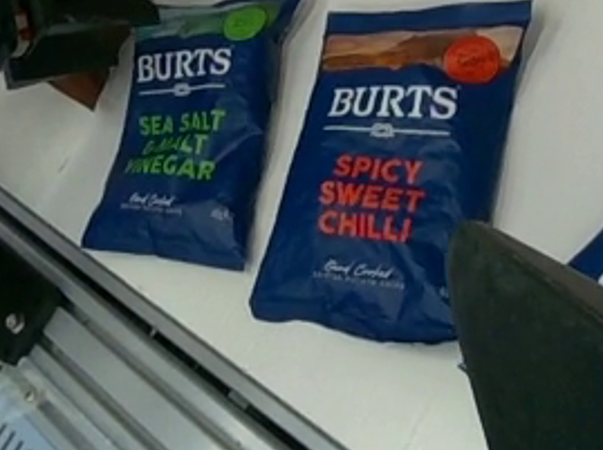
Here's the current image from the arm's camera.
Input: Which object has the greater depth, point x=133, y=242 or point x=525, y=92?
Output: Point x=133, y=242
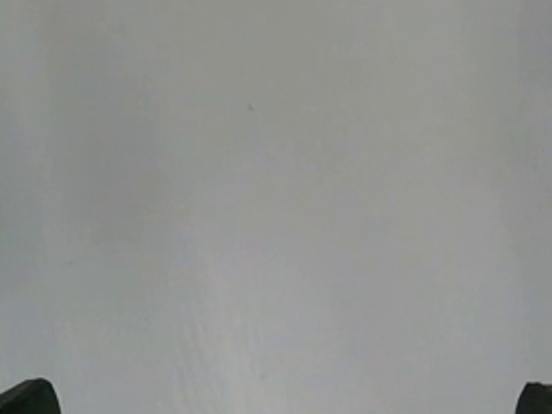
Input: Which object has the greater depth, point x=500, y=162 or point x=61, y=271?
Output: Point x=500, y=162
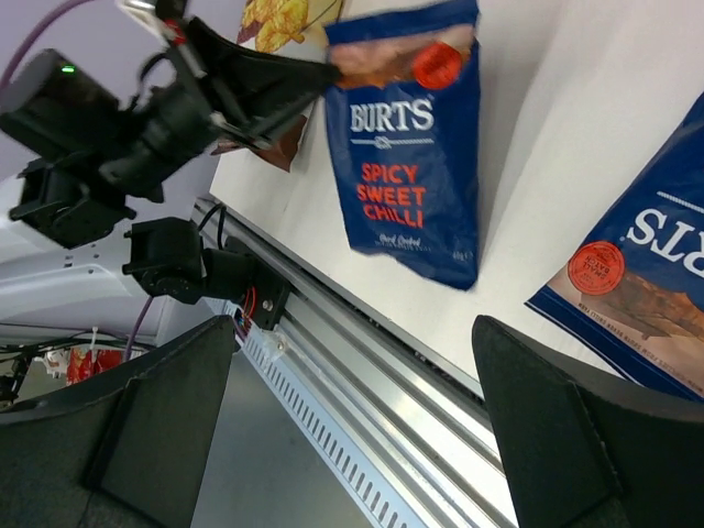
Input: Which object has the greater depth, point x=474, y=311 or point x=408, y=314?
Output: Point x=408, y=314
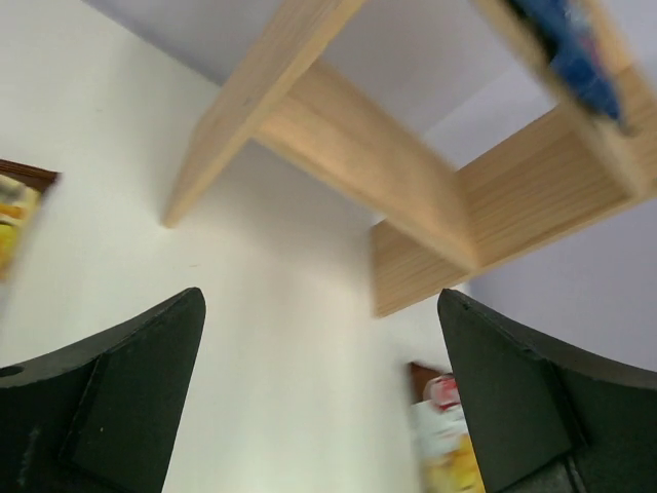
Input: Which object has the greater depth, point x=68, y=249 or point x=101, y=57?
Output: Point x=101, y=57
